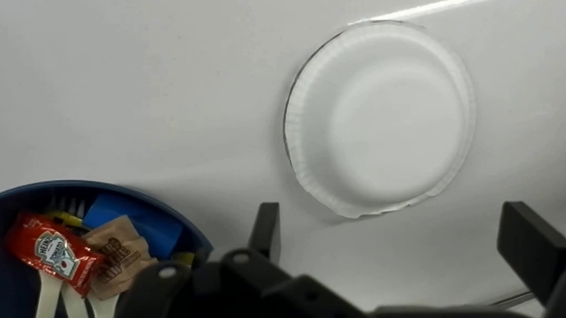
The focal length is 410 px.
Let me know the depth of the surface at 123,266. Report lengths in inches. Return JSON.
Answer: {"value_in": 11.5}
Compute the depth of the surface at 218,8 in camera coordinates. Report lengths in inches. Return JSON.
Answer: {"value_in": 11.0}
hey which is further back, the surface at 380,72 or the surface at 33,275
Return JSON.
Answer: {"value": "surface at 33,275"}
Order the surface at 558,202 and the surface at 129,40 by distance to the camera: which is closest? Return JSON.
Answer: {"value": "surface at 129,40"}
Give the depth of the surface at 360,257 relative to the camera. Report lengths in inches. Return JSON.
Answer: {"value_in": 14.1}
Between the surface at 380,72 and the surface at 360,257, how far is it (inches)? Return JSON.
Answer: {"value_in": 6.7}
